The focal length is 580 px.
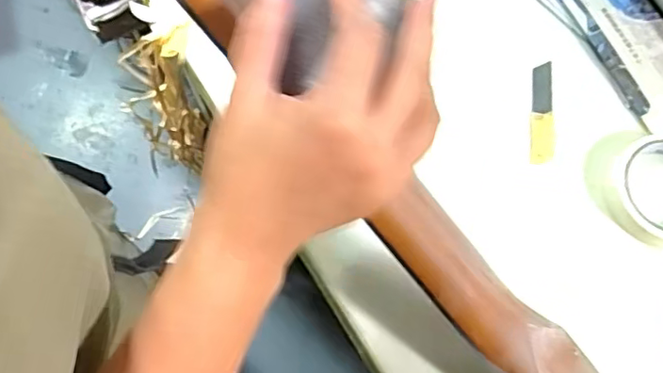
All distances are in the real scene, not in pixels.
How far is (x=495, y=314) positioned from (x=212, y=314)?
0.186 m

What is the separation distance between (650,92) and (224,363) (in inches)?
17.38

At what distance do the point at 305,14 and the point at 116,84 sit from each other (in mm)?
1151

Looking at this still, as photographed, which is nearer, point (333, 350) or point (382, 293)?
point (382, 293)

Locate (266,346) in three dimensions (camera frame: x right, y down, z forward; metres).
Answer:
(-0.135, 0.330, 1.192)

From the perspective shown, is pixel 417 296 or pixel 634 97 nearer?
pixel 417 296

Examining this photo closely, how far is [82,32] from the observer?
1.344m

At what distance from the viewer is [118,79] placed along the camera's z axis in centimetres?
129.6

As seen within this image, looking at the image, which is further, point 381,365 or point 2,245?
point 381,365

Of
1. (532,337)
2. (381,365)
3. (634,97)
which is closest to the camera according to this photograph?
(532,337)

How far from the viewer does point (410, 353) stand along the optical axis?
439 mm

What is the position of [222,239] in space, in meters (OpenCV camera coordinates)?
(-0.045, 0.022, 0.240)

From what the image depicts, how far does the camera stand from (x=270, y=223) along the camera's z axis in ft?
0.788

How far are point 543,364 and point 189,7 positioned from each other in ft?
0.986

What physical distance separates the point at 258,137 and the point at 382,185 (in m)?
0.056

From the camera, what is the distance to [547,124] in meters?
0.500

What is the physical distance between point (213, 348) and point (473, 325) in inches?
6.76

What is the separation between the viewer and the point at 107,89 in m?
1.296

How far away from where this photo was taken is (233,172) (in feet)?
0.766

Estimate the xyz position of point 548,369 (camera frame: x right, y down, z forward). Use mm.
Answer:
(140, 118, 372)

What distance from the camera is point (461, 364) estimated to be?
0.435 meters

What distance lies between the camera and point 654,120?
505 mm

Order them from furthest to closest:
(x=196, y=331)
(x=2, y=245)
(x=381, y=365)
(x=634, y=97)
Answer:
1. (x=634, y=97)
2. (x=381, y=365)
3. (x=196, y=331)
4. (x=2, y=245)
